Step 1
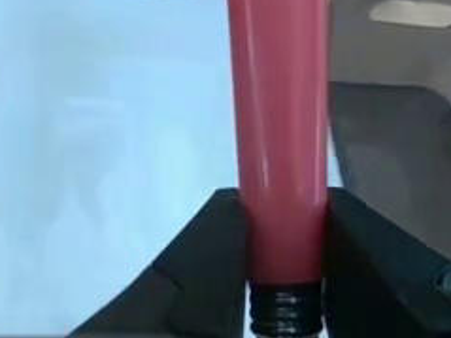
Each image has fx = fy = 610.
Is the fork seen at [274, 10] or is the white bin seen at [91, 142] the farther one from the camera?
the white bin

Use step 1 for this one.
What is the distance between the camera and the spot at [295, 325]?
0.097 m

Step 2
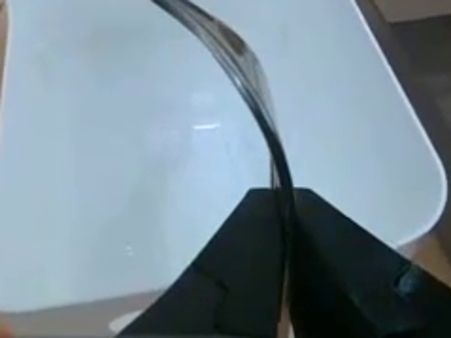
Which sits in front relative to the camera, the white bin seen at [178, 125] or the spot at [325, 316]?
the spot at [325, 316]

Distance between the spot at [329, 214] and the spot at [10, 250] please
0.137 m

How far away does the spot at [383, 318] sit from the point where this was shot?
0.064 m

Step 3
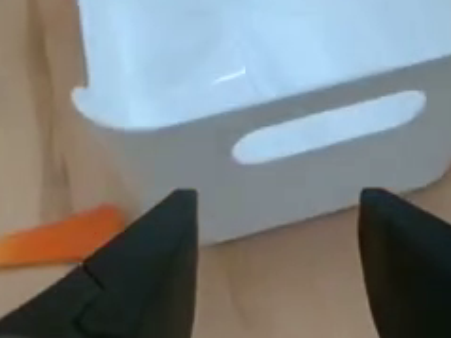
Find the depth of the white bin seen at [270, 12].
0.286 m

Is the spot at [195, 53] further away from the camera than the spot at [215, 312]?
yes

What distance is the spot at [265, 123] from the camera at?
0.162 m

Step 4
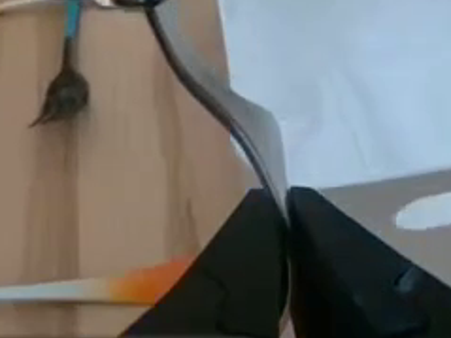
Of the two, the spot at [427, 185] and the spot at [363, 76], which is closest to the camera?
the spot at [427, 185]

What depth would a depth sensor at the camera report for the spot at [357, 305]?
0.067 m

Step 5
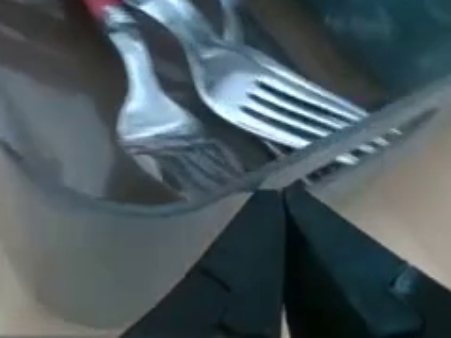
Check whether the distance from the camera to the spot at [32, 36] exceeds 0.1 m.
yes

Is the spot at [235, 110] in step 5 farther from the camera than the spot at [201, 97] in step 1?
no

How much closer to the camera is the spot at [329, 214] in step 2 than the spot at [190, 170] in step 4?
0.166 m

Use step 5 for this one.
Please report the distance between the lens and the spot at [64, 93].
0.202 m

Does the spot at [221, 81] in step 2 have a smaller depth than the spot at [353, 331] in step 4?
no

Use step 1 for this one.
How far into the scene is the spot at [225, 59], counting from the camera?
0.325 m

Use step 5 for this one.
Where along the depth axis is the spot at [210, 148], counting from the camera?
0.200 m

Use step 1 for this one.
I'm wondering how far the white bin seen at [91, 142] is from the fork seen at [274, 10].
0.218 m

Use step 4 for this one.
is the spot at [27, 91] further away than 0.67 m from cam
no

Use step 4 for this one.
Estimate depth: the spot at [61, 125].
0.287 m

